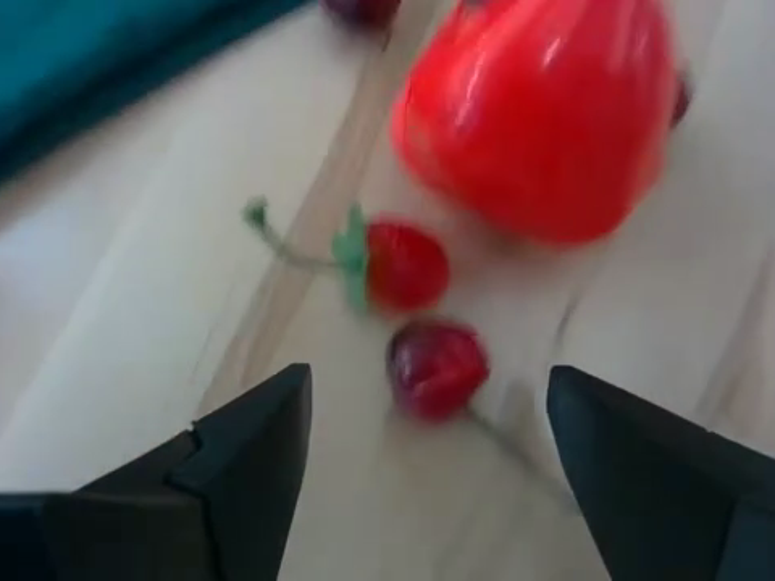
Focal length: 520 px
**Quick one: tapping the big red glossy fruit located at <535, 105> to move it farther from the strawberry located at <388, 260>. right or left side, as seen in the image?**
left

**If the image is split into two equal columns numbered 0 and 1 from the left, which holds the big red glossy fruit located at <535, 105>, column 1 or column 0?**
column 1

